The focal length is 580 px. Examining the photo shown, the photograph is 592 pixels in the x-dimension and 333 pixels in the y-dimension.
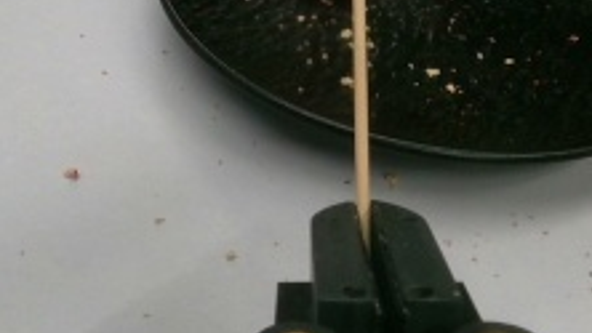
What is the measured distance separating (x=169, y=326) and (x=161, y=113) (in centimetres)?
7.9

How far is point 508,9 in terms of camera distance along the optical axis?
0.780ft

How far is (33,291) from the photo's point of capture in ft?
0.49

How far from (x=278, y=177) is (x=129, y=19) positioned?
0.10 metres

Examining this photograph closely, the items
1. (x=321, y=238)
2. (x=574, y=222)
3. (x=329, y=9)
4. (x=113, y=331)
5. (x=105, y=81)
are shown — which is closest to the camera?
(x=321, y=238)

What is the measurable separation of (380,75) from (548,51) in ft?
0.22

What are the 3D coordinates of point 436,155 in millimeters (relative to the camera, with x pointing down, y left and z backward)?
(-3, -39, -161)

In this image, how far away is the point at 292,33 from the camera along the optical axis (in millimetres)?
211

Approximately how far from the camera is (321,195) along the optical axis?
17.7cm

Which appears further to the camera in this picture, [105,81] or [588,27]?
[588,27]

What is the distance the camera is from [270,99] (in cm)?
17.0

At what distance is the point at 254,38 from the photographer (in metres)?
0.20

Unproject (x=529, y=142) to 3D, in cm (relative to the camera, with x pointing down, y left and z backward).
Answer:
(-0.7, -6.8, -16.8)

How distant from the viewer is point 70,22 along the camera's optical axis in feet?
0.74

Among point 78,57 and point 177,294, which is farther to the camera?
point 78,57

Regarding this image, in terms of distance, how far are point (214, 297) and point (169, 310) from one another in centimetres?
1.2

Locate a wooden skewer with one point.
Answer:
[358,59]

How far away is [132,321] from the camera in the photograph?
14.5 centimetres
